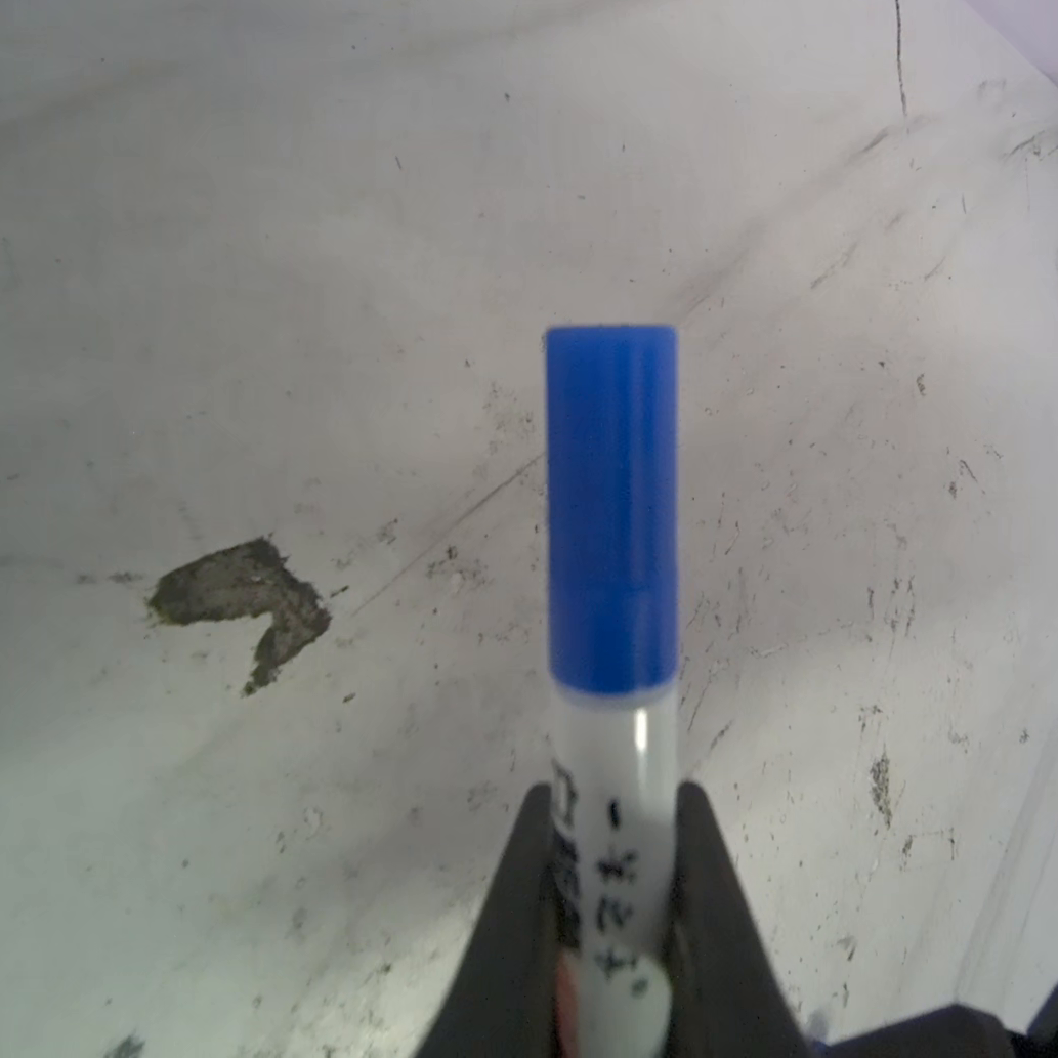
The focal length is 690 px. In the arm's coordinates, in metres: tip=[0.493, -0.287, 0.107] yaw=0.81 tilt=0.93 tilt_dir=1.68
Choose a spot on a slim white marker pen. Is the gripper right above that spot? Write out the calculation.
Slim white marker pen: at (615, 754)
Spot straight below the gripper: (376, 739)
Gap right in the image ≈ -0.019 m, after correcting for the viewing angle (in raw pixels, the point is right of the landing spot)
Gap up in the image ≈ 0.016 m, after correcting for the viewing angle (in raw pixels, the point is below the landing spot)
Image right, in the arm's axes = (cos(yaw), sin(yaw)) = (cos(0.81), sin(0.81)) = (0.689, 0.724)
Image up, in the arm's axes = (-sin(yaw), cos(yaw)) = (-0.724, 0.689)
Move = gap right * image right + gap up * image up = -0.019 * (0.689, 0.724) + 0.016 * (-0.724, 0.689) = (-0.025, -0.003) m
Goal = tip + move = (0.493, -0.287) + (-0.025, -0.003) = (0.468, -0.290) m
Length of the move = sqrt((-0.025)^2 + (-0.003)^2) = 0.025 m
Lined up (within 0.02 m)? 0.025 >= 0.02, so no
